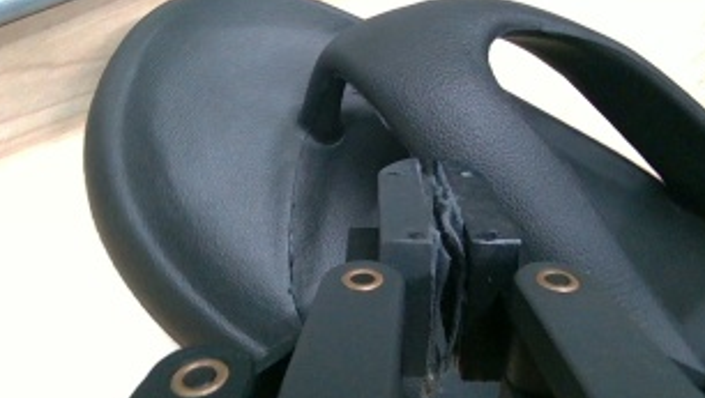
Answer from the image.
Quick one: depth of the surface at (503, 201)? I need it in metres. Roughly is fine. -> approx. 0.09 meters
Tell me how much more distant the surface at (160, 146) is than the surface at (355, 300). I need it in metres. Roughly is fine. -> approx. 0.06 meters
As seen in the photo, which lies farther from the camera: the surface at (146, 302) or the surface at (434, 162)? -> the surface at (146, 302)
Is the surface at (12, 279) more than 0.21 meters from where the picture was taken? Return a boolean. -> false
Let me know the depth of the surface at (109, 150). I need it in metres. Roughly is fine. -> approx. 0.12 meters
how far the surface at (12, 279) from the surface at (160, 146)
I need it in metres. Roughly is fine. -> approx. 0.05 meters
